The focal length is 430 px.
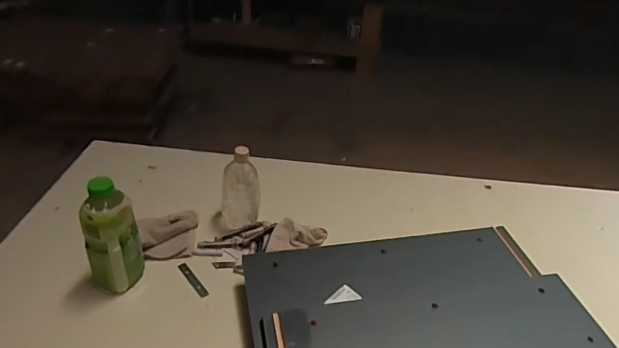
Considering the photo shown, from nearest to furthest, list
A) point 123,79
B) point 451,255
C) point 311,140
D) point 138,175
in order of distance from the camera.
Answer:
point 451,255
point 138,175
point 123,79
point 311,140

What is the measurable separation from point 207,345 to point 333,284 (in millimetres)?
242

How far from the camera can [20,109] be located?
7.008ft

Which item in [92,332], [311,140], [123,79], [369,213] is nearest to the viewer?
[92,332]

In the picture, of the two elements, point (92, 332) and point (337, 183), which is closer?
point (92, 332)

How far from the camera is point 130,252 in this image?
0.80m

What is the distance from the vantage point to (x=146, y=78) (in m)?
2.45

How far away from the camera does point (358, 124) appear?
2.72m

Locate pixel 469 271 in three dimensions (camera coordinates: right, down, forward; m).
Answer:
(0.310, 0.189, 0.844)

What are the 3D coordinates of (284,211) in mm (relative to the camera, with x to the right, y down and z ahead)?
(-73, 109, 1259)

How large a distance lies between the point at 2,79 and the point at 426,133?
2314 millimetres

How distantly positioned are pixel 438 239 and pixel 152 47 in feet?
6.99

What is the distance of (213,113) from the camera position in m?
2.78

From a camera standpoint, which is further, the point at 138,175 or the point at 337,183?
the point at 337,183

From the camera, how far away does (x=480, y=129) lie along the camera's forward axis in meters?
2.75

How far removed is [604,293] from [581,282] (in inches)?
2.13

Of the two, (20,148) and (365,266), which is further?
(20,148)

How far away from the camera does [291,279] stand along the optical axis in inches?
31.03

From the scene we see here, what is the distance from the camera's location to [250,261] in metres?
0.83

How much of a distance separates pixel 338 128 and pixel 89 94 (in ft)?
4.70

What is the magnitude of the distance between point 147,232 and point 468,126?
2332mm

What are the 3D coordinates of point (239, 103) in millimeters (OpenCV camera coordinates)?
(-460, -465, 2876)

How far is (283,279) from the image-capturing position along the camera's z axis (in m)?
0.79
